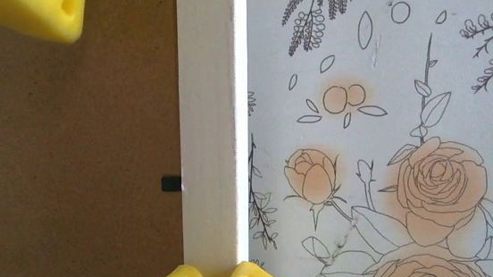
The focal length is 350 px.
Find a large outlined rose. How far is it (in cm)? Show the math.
Pixel: (442, 176)
Edge pixels: (428, 140), (455, 230)
Span in pixels = √((455 − 428)² + (230 − 140)²) = 94 px
Real span ≈ 3.1 cm
Depth = focal length × real span / span in pixels = 350 × 3.1 / 94 = 11.5 cm
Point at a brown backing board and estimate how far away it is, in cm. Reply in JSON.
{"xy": [51, 140], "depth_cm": 11.0}
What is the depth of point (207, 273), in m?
0.089
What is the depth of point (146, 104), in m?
0.102
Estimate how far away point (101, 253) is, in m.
0.111
